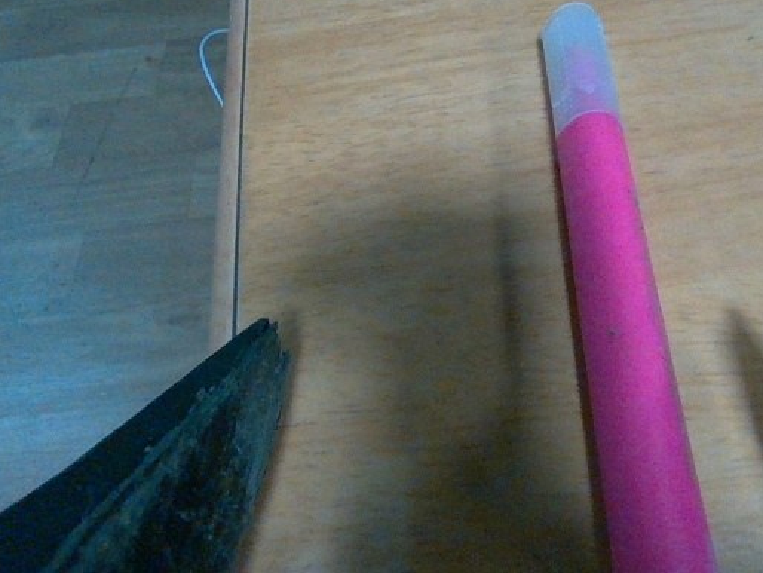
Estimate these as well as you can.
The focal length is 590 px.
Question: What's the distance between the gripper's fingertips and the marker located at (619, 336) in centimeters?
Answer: roughly 2.0cm

